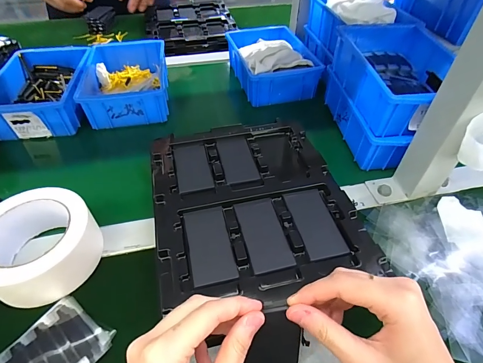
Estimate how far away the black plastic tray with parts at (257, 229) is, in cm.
36.5
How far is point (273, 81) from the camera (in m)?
0.56
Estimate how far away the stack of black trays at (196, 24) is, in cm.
77.7
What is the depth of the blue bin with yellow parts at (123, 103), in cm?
55.2
